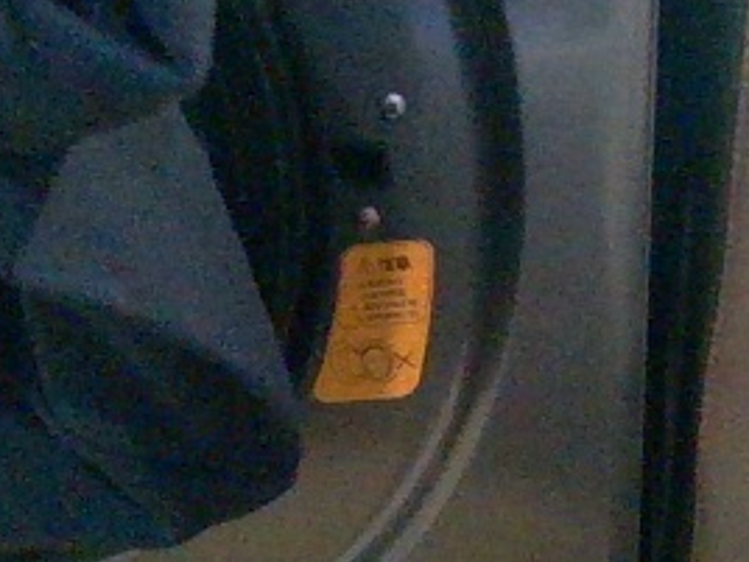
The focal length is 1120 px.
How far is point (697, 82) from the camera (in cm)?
35.0
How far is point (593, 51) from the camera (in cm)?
32.0
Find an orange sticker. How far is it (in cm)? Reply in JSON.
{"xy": [378, 331], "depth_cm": 37.3}
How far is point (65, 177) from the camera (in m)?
0.230
